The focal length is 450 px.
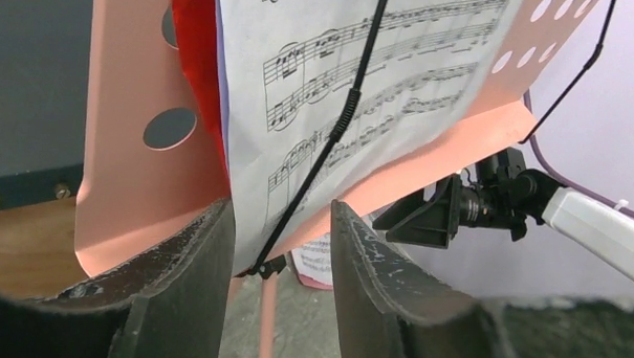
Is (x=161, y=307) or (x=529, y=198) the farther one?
(x=529, y=198)

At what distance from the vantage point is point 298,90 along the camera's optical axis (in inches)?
5.70

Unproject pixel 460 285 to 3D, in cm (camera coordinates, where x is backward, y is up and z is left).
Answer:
(-94.4, -21.6, -29.1)

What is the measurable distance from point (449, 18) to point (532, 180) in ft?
1.48

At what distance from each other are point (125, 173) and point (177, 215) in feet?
0.13

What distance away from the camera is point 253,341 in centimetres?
64.8

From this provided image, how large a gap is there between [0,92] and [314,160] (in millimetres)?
294

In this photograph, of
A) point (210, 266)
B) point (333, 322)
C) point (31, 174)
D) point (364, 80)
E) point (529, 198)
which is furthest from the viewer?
point (333, 322)

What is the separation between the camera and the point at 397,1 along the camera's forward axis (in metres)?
0.17

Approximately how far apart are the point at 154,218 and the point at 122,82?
2.83 inches

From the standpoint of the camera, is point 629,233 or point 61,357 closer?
point 61,357

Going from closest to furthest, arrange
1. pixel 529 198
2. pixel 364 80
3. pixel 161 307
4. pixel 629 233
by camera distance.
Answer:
1. pixel 161 307
2. pixel 364 80
3. pixel 629 233
4. pixel 529 198

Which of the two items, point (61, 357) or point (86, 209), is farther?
point (86, 209)

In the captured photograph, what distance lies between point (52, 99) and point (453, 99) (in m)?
0.30

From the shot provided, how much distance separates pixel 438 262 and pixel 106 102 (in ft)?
2.97

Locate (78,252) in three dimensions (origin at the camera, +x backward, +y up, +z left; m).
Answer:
(-0.173, -0.029, 0.093)

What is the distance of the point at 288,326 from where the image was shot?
0.69m

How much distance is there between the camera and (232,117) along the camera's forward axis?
0.418ft

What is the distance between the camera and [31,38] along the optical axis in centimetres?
38.5

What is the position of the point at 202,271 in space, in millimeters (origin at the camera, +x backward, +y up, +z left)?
(-98, -20, 25)

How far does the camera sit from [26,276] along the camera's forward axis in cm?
54.5

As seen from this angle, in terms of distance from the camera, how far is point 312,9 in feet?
0.43

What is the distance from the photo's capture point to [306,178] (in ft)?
0.59
